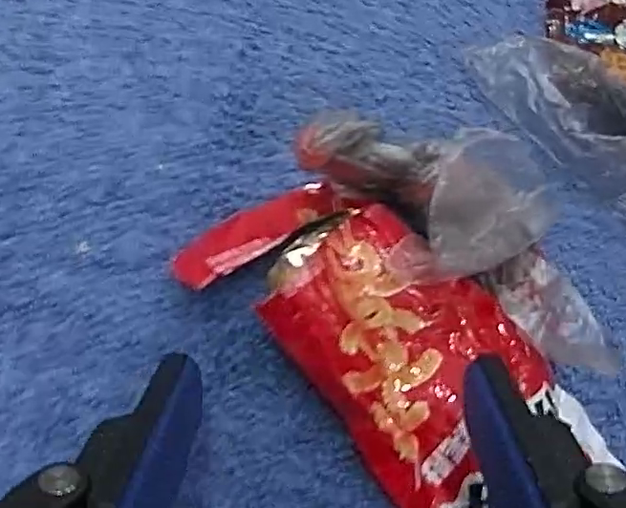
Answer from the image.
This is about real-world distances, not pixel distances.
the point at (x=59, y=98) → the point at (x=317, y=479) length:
13 centimeters
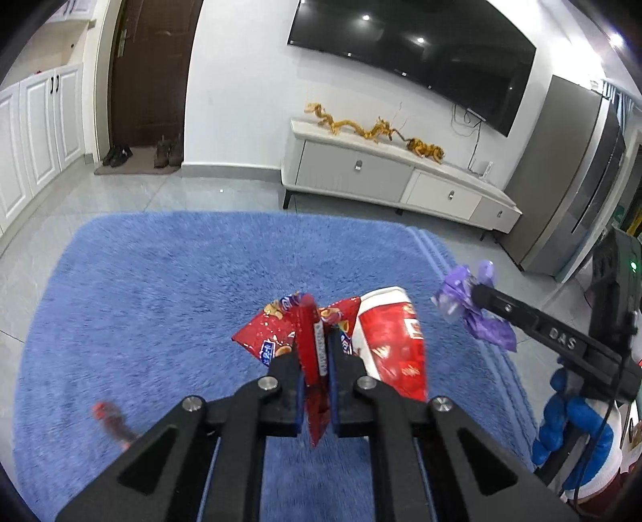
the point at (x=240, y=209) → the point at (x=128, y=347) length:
107 centimeters
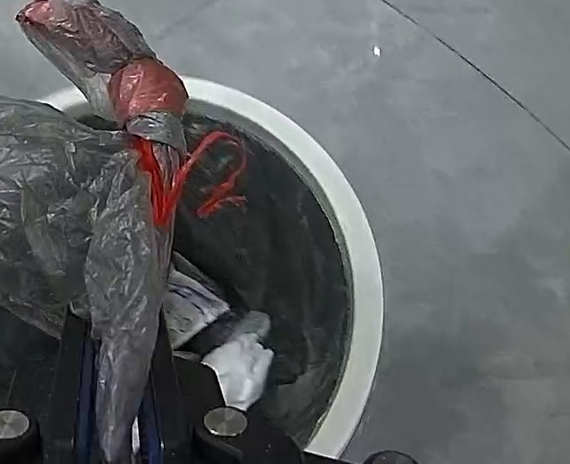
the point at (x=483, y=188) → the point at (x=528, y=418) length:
23 centimeters
